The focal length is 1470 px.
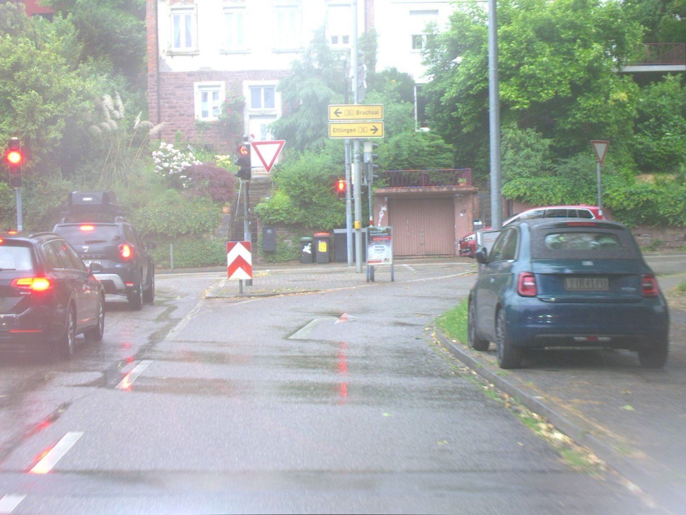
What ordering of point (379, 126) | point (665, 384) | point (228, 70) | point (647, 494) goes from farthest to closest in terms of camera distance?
point (228, 70) > point (379, 126) > point (665, 384) > point (647, 494)

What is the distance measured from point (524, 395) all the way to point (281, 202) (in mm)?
38653

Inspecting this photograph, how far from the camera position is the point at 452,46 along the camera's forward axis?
56.3 meters

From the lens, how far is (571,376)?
14101 millimetres

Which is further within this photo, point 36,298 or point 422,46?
point 422,46

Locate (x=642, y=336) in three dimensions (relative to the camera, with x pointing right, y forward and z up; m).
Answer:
(2.90, 14.31, -0.76)

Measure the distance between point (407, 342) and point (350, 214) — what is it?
14671 millimetres

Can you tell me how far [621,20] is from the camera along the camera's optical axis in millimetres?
53907

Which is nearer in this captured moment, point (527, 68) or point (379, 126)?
point (379, 126)

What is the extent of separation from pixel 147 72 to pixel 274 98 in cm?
1168

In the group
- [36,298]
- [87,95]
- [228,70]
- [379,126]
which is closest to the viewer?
[36,298]

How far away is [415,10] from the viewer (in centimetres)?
5934

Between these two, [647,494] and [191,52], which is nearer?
[647,494]

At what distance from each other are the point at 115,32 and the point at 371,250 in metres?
30.7

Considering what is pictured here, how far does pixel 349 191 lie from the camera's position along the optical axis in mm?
52078

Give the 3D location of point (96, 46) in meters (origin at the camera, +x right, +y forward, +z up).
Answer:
(-10.82, 64.29, 9.21)

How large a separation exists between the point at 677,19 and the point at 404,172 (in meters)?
16.1

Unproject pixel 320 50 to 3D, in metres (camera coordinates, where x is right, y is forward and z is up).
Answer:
(-0.88, 56.70, 7.93)

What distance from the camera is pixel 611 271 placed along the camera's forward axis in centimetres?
1446

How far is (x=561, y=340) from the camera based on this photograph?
14.4m

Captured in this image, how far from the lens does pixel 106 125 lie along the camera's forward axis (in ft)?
173

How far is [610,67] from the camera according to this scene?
5221 centimetres

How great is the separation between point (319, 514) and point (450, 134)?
154ft
